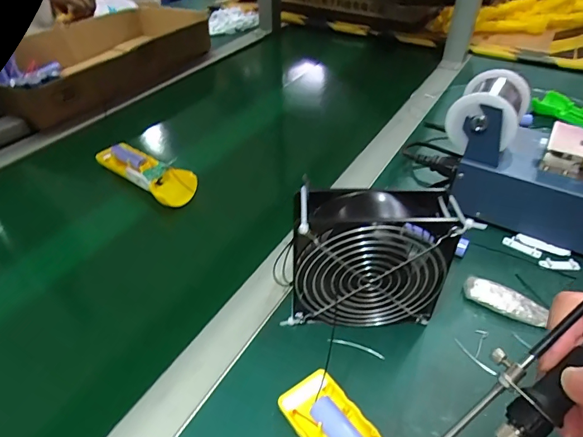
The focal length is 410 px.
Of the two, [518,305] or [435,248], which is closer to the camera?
[435,248]

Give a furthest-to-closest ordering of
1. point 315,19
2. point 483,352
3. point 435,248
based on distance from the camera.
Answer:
point 315,19 → point 483,352 → point 435,248

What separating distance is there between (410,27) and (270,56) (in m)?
0.37

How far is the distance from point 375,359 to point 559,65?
752mm

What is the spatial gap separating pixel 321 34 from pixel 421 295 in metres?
0.83

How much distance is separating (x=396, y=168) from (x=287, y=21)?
64.8cm

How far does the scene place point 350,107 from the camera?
1171 millimetres

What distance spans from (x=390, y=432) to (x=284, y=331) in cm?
11.4

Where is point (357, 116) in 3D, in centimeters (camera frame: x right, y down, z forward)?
(19.4, -29.8, 119.1)

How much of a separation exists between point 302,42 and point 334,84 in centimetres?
13.9

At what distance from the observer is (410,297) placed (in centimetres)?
33.4

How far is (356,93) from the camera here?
109.2cm

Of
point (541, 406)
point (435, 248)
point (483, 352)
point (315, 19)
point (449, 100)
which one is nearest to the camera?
point (541, 406)

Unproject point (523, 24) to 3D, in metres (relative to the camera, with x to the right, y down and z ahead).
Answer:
(0.489, -0.409, 0.861)

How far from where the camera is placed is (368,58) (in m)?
0.96

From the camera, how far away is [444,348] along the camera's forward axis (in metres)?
0.34

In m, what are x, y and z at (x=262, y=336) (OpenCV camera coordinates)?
(-0.025, 0.102, 0.355)

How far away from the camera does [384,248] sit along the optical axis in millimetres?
298

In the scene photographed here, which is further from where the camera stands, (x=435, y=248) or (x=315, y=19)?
(x=315, y=19)

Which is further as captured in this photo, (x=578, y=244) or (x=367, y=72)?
(x=367, y=72)

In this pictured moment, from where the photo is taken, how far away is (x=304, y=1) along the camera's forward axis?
3.317 feet

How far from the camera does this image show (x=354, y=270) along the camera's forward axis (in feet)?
1.02

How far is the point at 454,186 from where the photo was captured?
451 mm
